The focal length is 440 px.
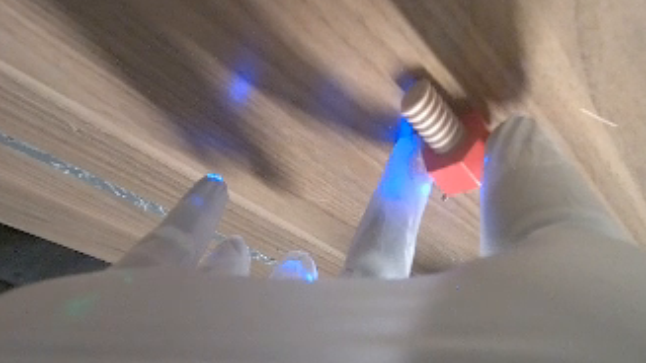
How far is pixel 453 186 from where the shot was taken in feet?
0.481

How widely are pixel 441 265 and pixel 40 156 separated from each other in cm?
25.8

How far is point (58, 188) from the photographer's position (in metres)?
0.307

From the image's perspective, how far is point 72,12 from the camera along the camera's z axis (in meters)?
0.147

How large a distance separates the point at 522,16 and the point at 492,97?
0.098 ft

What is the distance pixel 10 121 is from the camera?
8.95 inches

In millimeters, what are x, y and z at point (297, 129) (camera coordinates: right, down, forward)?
(-11, -19, 182)

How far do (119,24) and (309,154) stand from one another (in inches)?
3.40

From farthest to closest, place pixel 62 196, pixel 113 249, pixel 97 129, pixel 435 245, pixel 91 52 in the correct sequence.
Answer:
pixel 113 249, pixel 62 196, pixel 435 245, pixel 97 129, pixel 91 52

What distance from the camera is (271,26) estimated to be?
0.137 m

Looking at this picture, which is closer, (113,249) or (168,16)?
(168,16)

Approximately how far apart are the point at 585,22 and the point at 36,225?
472 mm

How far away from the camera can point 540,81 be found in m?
0.136

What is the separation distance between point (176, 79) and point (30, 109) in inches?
3.82

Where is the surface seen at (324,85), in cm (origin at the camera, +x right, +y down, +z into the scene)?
(0.0, -2.9, 15.5)

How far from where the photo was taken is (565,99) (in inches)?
5.52

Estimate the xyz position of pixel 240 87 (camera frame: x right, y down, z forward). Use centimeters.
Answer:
(-3.1, -3.1, 16.5)

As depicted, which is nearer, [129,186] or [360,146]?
[360,146]

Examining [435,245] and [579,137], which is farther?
[435,245]

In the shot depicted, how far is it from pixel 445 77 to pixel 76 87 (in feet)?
0.488

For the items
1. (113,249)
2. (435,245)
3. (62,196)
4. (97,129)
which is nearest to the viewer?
(97,129)

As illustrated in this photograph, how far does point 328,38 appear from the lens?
0.137 m

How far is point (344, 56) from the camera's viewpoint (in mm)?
142
